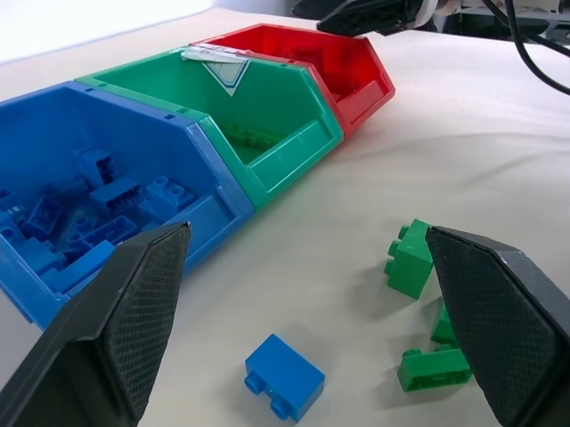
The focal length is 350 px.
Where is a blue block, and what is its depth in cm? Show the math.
Position in the image: (285, 377)
Edge pixels: (251, 355), (311, 404)
Apparent size = √((311 − 251)² + (404 − 355)²) = 77 px
True size ≈ 3.3 cm
Distance = focal length × true size ÷ apparent size = 350 × 3.3 ÷ 77 = 15.0 cm
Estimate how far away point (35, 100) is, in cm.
23.1
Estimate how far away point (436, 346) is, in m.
0.175
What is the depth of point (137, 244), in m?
0.077
